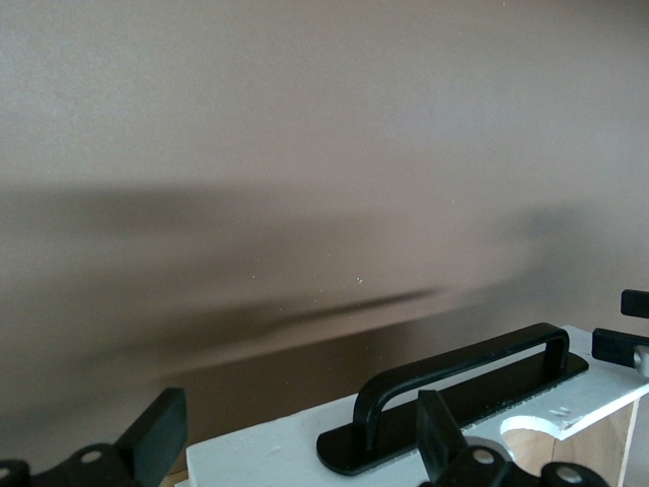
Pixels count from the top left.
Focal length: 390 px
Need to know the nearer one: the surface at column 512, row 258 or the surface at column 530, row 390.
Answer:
In the comparison between the surface at column 512, row 258 and the surface at column 530, row 390, the closer to the camera is the surface at column 530, row 390.
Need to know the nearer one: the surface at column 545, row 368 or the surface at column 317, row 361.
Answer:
In the comparison between the surface at column 545, row 368 and the surface at column 317, row 361, the closer to the camera is the surface at column 545, row 368.
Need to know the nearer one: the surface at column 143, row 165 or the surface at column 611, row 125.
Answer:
In the comparison between the surface at column 143, row 165 and the surface at column 611, row 125, the closer to the camera is the surface at column 143, row 165.
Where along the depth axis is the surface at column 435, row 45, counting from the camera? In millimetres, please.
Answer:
From where the picture was taken, the surface at column 435, row 45 is about 347 mm away.
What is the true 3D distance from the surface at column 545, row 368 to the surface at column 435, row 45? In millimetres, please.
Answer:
The surface at column 435, row 45 lies at a distance from the surface at column 545, row 368 of about 282 mm.
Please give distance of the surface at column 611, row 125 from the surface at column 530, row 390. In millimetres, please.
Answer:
The Euclidean distance from the surface at column 611, row 125 to the surface at column 530, row 390 measures 439 mm.
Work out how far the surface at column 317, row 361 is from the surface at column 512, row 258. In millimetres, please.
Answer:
The surface at column 317, row 361 and the surface at column 512, row 258 sit about 275 mm from each other.
